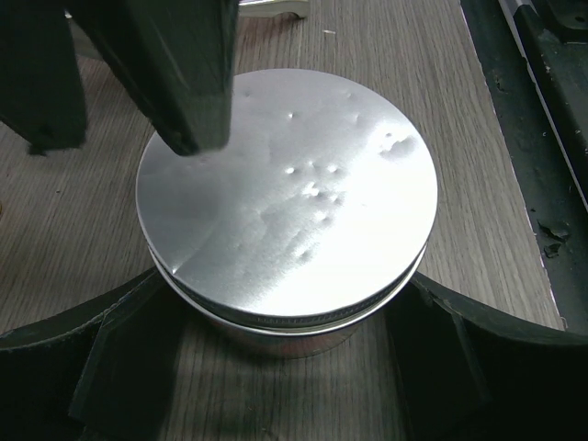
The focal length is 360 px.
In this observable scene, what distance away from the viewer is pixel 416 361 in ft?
0.352

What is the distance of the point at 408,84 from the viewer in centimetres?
21.6

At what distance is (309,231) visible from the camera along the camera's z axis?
0.089 meters

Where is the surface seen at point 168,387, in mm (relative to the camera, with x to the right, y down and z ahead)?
(-42, 55, 119)

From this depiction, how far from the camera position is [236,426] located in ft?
0.415

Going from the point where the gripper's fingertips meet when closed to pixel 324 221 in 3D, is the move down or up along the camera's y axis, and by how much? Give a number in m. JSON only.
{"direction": "up", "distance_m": 0.018}

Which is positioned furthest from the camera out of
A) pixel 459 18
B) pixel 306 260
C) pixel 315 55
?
pixel 459 18

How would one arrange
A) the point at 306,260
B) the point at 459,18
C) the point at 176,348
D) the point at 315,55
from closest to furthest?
the point at 306,260
the point at 176,348
the point at 315,55
the point at 459,18

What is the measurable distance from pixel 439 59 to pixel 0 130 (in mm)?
259

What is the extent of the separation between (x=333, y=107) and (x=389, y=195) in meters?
0.034

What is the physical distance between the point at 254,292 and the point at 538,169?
0.204 m

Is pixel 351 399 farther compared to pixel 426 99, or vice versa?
pixel 426 99

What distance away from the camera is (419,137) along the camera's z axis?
0.340ft

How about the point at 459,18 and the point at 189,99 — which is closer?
the point at 189,99

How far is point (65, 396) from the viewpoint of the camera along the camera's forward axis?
2.53 inches

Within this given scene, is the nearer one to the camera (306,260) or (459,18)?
(306,260)

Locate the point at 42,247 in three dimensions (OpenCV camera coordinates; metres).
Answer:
(-0.113, 0.011, 0.159)

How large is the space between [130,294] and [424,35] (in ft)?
0.794

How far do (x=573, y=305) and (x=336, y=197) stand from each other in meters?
0.148

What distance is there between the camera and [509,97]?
0.782 feet

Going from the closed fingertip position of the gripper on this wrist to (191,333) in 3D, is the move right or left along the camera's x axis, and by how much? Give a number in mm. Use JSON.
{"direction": "left", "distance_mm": 37}

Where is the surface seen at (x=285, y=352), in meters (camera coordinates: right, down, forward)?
(-0.003, 0.044, 0.121)

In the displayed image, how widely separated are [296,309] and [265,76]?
2.96 inches

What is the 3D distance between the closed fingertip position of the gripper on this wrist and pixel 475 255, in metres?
0.085

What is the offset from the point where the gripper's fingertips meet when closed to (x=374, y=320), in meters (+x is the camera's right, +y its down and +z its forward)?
(0.036, 0.021, -0.004)

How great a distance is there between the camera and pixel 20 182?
17.6 centimetres

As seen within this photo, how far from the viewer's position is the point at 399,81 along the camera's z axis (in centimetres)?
21.7
